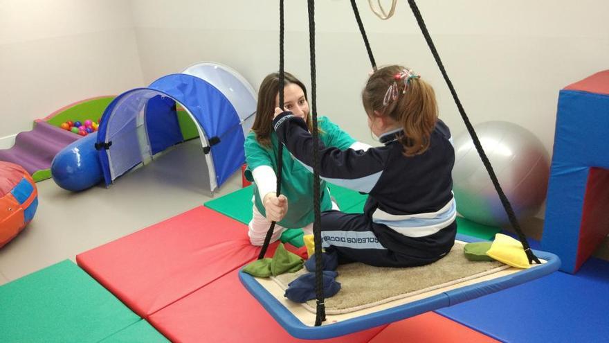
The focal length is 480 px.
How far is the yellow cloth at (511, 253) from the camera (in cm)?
166.2
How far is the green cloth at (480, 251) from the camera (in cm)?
172.9
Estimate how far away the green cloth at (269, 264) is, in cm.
180.0
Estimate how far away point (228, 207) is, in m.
3.58
